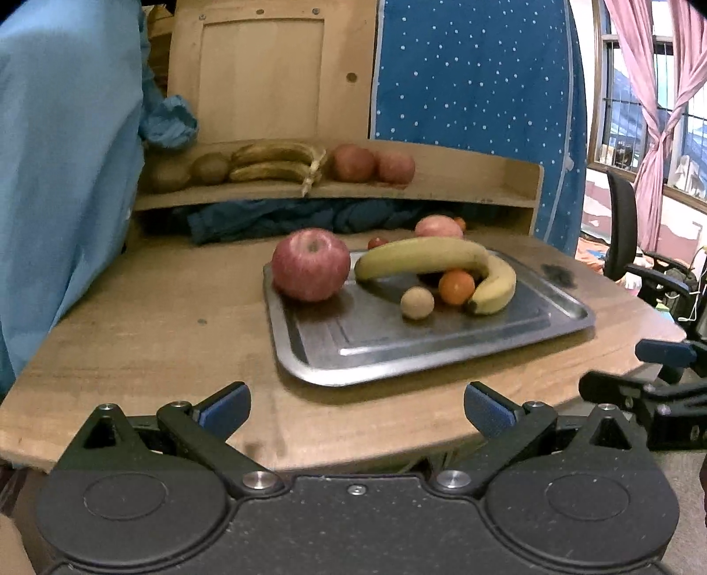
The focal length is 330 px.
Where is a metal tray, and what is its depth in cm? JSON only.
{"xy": [352, 338], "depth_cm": 24.3}
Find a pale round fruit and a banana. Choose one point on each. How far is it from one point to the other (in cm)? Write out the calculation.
Pale round fruit: at (418, 300), depth ≈ 26.3 cm
Banana: at (418, 254), depth ≈ 28.4 cm
Difference across the image ≈ 4.1 cm
Depth difference = 28.4 - 26.3 = 2.1 cm
Total distance = sqrt(difference across the image^2 + depth difference^2) = sqrt(4.1^2 + 2.1^2) = 4.6 cm
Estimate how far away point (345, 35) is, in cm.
41.1
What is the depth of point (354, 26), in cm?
40.5
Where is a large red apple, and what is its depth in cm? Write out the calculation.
Position in the image: (310, 264)
Edge pixels: (271, 265), (350, 265)
Apparent size = 350 - 271 = 79 px
True size ≈ 6.5 cm
Distance = focal length * true size / apparent size = 330 * 6.5 / 79 = 27.2 cm
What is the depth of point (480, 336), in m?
0.253
